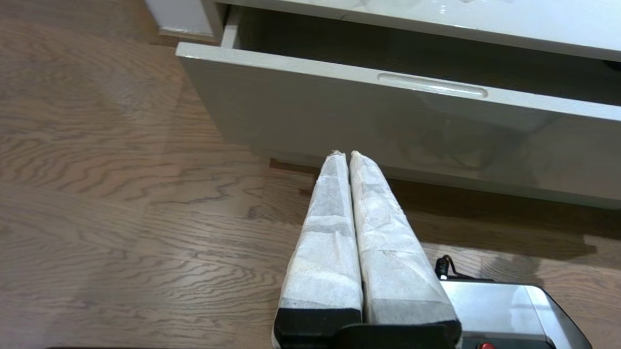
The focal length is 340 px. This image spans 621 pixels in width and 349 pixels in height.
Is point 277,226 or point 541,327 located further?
point 277,226

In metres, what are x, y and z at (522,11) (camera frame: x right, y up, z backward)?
(0.249, 0.193, -0.395)

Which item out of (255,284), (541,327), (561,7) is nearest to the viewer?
(561,7)

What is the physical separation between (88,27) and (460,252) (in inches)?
51.58

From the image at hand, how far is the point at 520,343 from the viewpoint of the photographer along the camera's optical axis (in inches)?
23.28

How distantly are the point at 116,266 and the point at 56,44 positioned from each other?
73.2cm

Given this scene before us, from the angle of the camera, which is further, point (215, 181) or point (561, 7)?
point (215, 181)

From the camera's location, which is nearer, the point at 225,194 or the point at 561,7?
the point at 561,7

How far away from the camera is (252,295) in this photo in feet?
2.773

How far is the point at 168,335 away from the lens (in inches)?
32.11

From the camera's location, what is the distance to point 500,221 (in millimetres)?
918

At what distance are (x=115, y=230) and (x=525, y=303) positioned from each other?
0.961m

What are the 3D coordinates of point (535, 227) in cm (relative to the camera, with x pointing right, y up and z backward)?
(62.2, -14.7, -91.4)

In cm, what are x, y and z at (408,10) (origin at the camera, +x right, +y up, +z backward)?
(11.3, 19.0, -39.2)

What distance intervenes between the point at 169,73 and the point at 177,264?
575 mm

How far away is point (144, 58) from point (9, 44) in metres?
0.417

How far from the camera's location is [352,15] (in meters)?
0.394

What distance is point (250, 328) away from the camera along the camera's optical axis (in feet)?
2.692

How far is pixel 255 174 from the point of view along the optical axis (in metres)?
0.945

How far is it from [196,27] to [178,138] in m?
0.334

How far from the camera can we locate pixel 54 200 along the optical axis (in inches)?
36.14

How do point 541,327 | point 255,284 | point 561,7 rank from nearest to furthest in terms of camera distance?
point 561,7
point 541,327
point 255,284

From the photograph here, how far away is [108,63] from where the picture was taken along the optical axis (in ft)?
3.450
